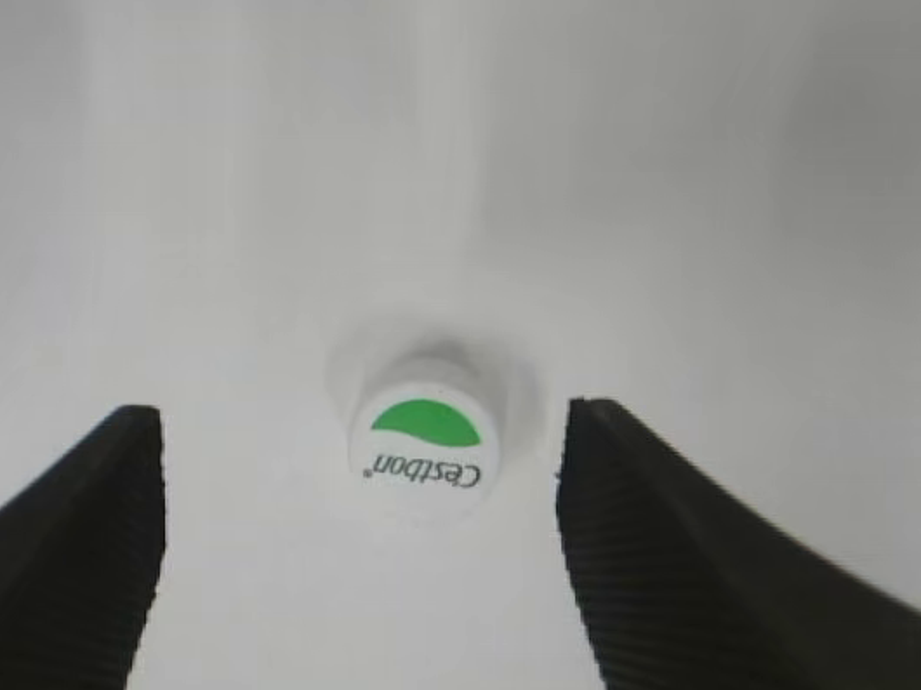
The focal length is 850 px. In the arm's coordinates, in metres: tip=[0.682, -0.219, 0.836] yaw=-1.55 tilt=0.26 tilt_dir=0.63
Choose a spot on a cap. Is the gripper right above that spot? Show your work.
Cap: at (428, 433)
Where the gripper would land: (394, 371)
Gap right in the image ≈ 0.007 m
Gap up in the image ≈ -0.012 m
Image right, in the arm's axes = (cos(yaw), sin(yaw)) = (cos(-1.55), sin(-1.55)) = (0.021, -1.000)
Image up, in the arm's axes = (-sin(yaw), cos(yaw)) = (1.000, 0.021)
Move = gap right * image right + gap up * image up = 0.007 * (0.021, -1.000) + (-0.012) * (1.000, 0.021) = (-0.012, -0.007) m
Goal = tip + move = (0.682, -0.219) + (-0.012, -0.007) = (0.670, -0.226) m
Distance to move = sqrt((-0.012)^2 + (-0.007)^2) = 0.014 m
Lined up (within 0.02 m)? 0.014 < 0.02, so yes
